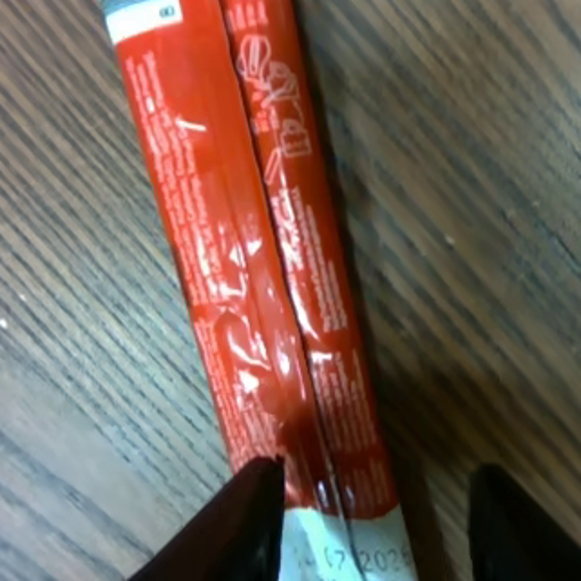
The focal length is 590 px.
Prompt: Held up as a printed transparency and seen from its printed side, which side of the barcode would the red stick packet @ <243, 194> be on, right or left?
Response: right

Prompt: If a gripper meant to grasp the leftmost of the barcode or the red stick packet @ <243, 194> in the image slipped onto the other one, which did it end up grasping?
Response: the red stick packet

